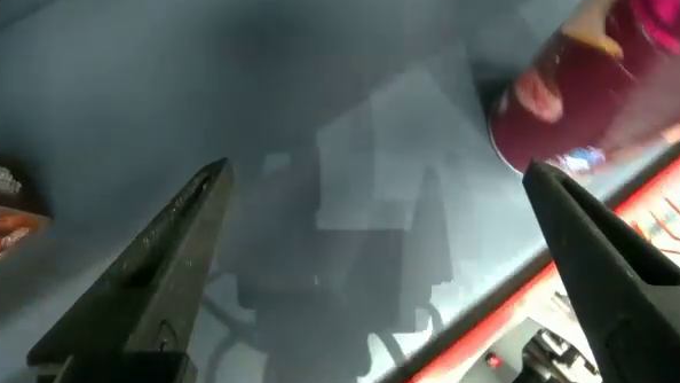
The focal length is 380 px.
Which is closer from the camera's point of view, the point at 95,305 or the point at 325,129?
the point at 95,305

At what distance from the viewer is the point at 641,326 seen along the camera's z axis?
74 millimetres

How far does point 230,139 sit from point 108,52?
0.081 metres

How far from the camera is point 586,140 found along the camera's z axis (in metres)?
0.142

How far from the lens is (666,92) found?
0.347 ft

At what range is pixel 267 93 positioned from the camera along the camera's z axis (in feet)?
0.641

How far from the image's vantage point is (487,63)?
0.667 feet

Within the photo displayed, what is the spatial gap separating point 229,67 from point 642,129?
0.597ft

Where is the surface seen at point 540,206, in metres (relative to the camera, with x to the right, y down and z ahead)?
(0.064, 0.005, 0.117)

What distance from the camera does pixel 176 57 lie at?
0.649 feet

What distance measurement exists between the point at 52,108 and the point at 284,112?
0.381ft

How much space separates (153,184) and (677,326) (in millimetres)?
195

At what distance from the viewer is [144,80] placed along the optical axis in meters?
0.195

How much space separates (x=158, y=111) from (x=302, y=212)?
3.55 inches

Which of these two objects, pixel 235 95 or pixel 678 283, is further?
pixel 235 95

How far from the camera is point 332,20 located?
20.6 centimetres

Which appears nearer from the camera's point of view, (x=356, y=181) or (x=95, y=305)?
(x=95, y=305)

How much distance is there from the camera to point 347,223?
0.184 meters

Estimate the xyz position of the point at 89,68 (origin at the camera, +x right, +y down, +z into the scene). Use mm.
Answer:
(-129, -64, 195)

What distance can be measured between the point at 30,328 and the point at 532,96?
0.244 metres

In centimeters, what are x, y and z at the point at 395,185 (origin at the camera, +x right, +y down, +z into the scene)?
(2.8, -0.3, 19.0)
